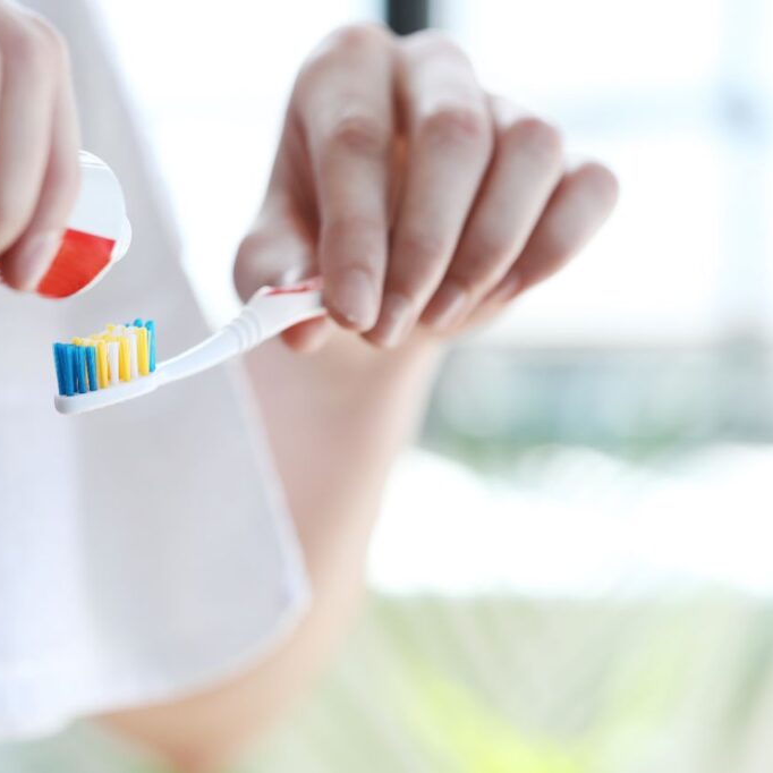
what depth is the white toothbrush handle at (x=249, y=328) at
A. 0.475 meters B. 0.324 meters C. 0.221 meters
A.
Please report the distance between the lens and the toothbrush at (x=137, y=349).
A. 1.867 meters B. 0.457 meters C. 0.924 meters
B.
